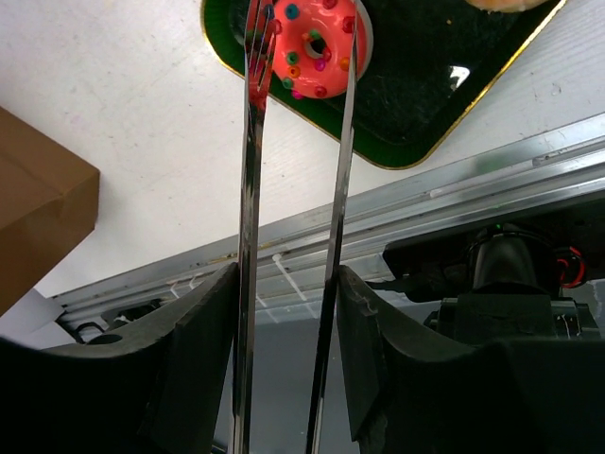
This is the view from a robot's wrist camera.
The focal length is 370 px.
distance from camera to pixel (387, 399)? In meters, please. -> 0.063
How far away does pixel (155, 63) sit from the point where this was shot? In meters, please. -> 0.314
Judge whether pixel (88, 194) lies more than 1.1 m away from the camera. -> No.
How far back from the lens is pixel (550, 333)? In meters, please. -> 0.176
